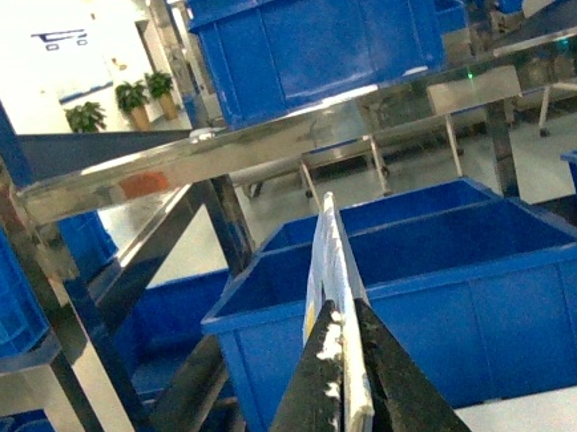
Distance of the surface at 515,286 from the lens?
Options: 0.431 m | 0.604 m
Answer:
0.604 m
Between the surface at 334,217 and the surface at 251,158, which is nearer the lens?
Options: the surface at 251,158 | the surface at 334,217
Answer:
the surface at 334,217
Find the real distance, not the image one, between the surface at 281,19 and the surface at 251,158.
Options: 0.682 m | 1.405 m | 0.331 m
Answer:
0.331 m
